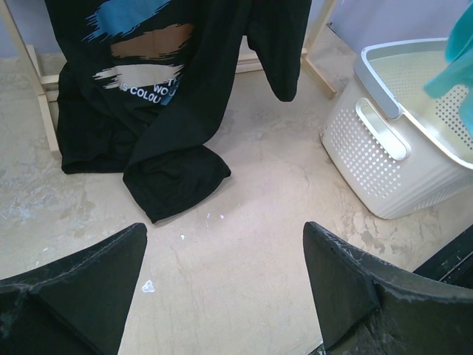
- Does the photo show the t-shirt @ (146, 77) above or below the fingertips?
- above
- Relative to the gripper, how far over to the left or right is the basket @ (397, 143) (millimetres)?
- right 246 mm
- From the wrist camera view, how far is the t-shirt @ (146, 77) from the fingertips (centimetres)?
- approximately 39.4 cm
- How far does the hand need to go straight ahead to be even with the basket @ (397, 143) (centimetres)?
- approximately 24.5 cm
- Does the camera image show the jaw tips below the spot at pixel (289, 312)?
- no
